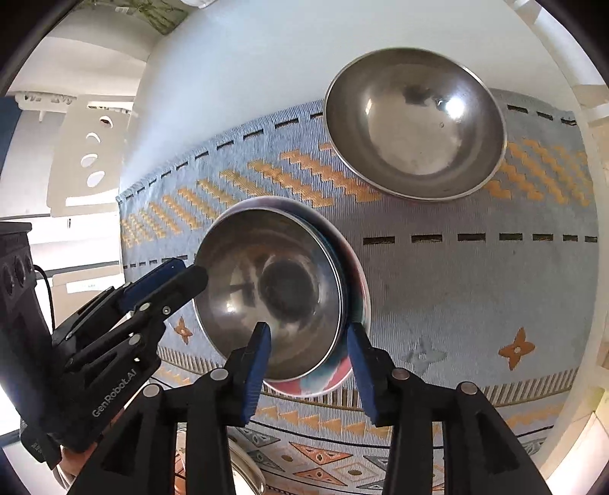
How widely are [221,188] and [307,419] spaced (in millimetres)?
255

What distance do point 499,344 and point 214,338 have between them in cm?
22.7

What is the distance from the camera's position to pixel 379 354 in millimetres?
89

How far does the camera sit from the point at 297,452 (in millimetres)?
224

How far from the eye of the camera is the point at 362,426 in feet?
0.617

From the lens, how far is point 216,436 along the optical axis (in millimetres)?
48

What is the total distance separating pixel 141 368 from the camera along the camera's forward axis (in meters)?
0.086

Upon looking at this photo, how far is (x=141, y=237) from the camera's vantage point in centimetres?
29.1

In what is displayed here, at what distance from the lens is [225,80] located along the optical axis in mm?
206

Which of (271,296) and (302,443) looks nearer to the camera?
(271,296)

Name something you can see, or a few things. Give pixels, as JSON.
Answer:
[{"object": "pink-sided steel bowl", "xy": [360, 298]}]

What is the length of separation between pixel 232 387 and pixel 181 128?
0.315 m

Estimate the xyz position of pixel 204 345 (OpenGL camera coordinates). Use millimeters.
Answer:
(-123, -91, -255)

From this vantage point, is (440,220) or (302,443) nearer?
(440,220)

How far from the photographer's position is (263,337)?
10.4cm

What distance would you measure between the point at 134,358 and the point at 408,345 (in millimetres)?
183

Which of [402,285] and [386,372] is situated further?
[402,285]

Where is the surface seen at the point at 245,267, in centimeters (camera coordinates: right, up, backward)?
(-4.4, 0.2, -16.5)
